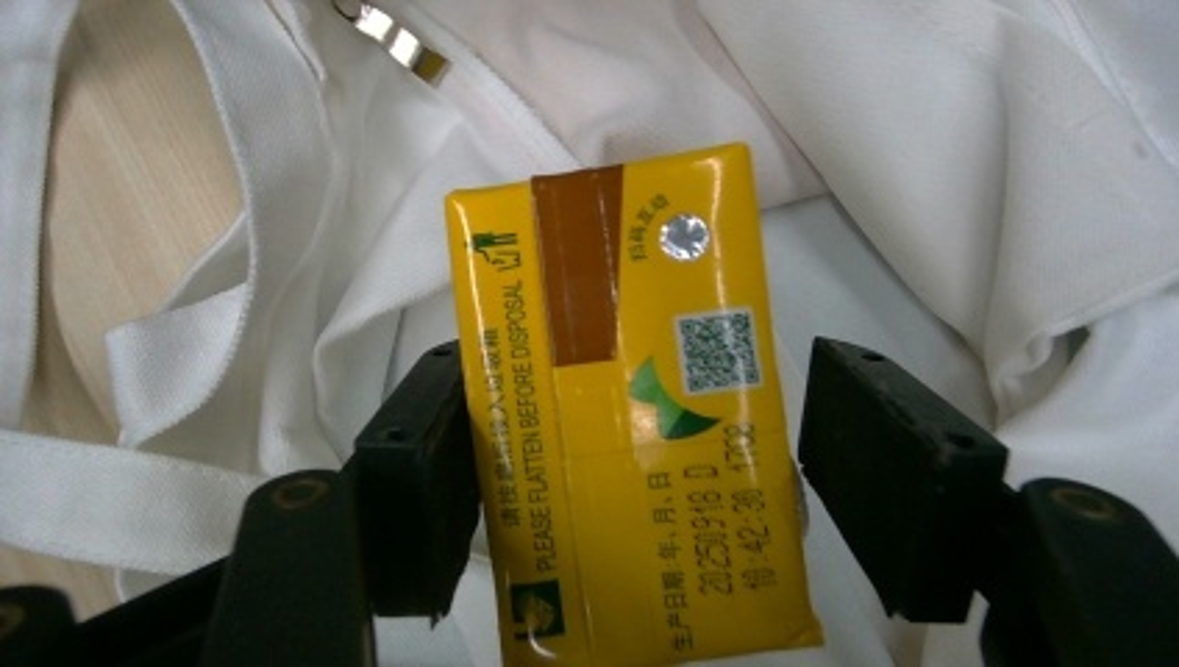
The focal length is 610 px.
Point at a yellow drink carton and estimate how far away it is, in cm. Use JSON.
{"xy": [632, 404], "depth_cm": 7.4}
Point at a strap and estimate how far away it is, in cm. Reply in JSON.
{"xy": [126, 487], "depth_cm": 12.8}
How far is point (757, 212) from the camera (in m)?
0.076
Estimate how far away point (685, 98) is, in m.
0.170
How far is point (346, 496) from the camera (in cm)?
6.3
